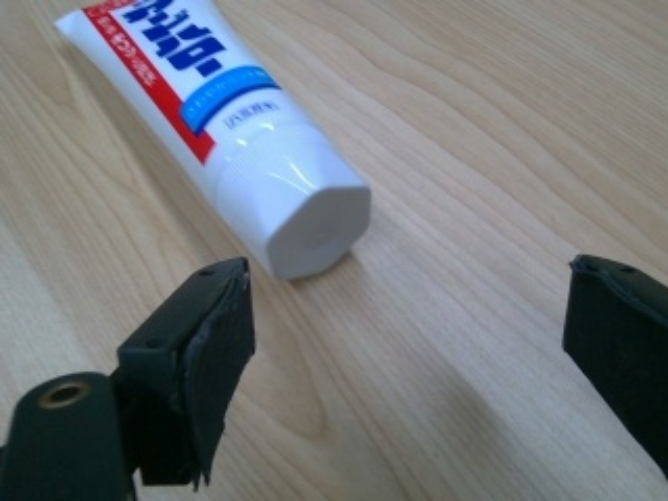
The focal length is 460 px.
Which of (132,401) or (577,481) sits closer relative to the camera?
(132,401)

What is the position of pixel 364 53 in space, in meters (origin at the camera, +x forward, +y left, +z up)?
(0.194, -0.013, 0.085)

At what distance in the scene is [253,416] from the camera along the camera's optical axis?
0.13 meters

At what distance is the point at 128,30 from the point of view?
0.17 metres

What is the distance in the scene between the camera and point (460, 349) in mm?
132

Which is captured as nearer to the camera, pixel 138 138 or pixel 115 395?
pixel 115 395

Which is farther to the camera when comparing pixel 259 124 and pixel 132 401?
pixel 259 124

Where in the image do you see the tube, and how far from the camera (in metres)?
[211, 126], 0.127 metres

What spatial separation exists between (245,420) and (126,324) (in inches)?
1.83

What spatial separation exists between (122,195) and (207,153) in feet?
0.17

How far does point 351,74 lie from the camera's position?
18.8 centimetres

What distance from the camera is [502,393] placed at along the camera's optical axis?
126mm

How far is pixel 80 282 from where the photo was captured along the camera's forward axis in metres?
0.15

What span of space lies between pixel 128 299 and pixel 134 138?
0.213ft

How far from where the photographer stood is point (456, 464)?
118 mm

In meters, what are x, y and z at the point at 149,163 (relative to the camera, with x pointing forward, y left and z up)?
(0.168, 0.066, 0.031)

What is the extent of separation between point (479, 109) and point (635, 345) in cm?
12.8

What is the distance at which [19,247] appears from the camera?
0.502 ft
